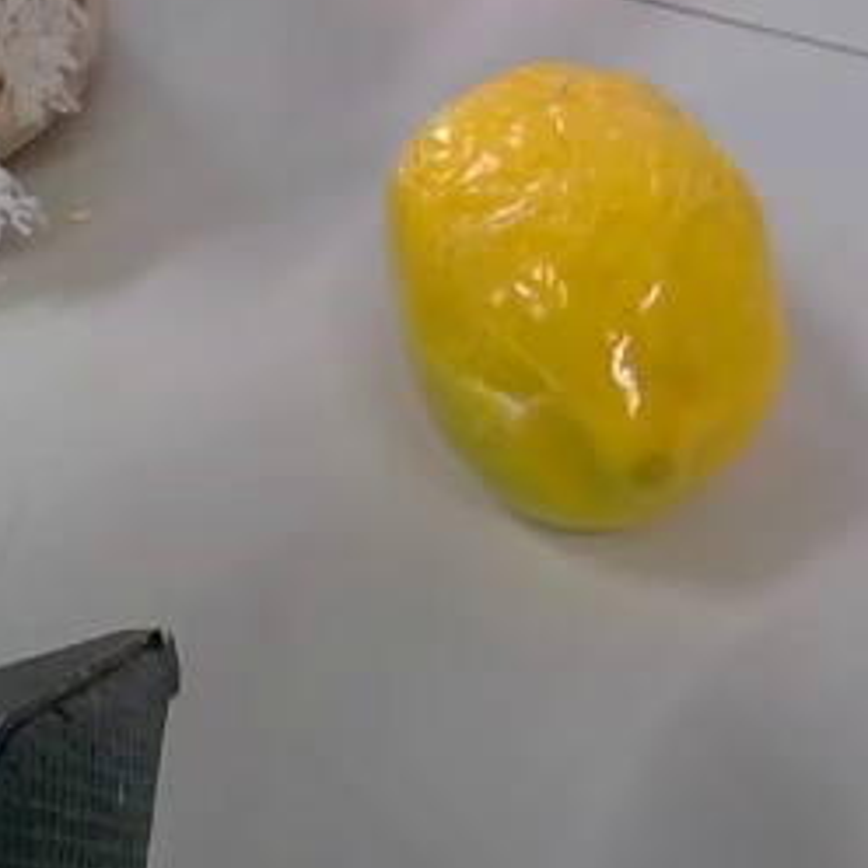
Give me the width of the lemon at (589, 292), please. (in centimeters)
5.0 cm.
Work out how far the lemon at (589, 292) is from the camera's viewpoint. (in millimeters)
172 mm.
